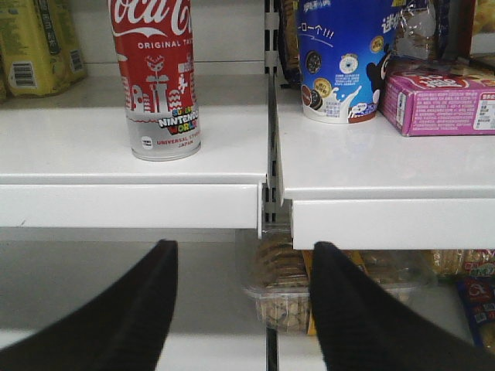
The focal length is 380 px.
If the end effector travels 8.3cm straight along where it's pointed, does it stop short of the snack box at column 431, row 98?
yes
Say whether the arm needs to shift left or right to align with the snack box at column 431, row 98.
right
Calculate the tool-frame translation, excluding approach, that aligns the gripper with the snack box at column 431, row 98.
13.7cm right, 2.1cm up
